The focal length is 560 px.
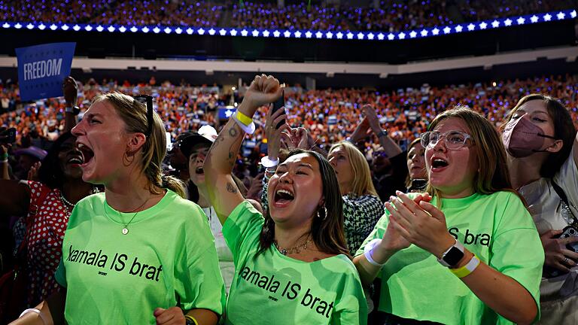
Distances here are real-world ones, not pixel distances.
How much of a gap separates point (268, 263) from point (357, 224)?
1.15 m

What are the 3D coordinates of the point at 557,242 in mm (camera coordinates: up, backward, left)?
(-331, -2299, -1108)

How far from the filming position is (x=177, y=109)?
24234 millimetres

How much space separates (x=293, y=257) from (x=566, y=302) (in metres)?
1.24

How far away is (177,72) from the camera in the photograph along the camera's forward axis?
27.9 metres

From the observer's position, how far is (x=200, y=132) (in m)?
3.71

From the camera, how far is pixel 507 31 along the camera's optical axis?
88.3ft

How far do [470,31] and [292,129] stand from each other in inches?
1050

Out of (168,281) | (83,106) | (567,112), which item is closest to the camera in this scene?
(168,281)

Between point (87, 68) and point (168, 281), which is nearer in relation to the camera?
point (168, 281)

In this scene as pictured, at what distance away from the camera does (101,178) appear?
2.00 m

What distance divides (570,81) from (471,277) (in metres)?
25.2

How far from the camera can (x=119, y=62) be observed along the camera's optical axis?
27.4 metres

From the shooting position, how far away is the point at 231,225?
2.32 meters

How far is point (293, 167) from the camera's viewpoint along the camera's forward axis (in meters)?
2.24

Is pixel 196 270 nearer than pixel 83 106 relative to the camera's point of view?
Yes

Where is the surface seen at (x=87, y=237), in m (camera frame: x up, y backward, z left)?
(-0.27, -2.00, 0.72)

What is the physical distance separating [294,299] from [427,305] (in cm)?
49

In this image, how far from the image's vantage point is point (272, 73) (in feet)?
93.6

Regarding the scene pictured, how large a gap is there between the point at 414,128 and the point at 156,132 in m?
21.1

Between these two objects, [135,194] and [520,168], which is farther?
[520,168]

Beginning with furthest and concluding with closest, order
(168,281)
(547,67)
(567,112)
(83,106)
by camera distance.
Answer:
(547,67) → (83,106) → (567,112) → (168,281)

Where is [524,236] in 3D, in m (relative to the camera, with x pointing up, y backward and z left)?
(-0.25, -1.91, -0.81)
